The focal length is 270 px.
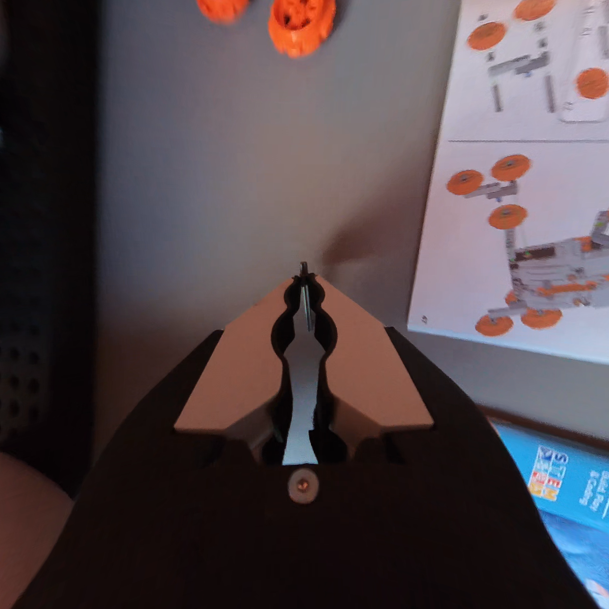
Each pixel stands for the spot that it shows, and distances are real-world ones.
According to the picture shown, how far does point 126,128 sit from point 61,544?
0.248 meters

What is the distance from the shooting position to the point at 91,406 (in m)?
0.218

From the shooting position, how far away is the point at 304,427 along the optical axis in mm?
171

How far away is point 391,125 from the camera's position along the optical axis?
15.0 centimetres

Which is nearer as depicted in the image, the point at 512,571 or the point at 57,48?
the point at 512,571

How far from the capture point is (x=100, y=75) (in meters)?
0.204

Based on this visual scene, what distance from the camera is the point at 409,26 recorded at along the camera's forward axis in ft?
0.475

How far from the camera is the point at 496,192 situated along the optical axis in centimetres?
13.5

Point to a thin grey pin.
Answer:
(307, 301)

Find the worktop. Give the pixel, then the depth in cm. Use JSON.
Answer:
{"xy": [214, 156], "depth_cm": 18.1}

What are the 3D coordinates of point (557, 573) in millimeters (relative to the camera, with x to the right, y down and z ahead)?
(41, 44, 43)

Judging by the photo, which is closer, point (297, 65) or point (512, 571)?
point (512, 571)

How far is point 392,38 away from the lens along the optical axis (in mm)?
147

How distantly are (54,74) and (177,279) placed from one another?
0.168 metres

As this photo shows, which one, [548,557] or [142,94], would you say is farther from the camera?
[142,94]

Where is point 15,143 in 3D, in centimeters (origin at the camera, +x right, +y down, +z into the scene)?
(-21.6, -12.1, 20.2)

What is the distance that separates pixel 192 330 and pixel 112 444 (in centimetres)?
13.5

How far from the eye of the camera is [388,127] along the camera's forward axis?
15.0cm

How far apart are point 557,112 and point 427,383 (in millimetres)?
152
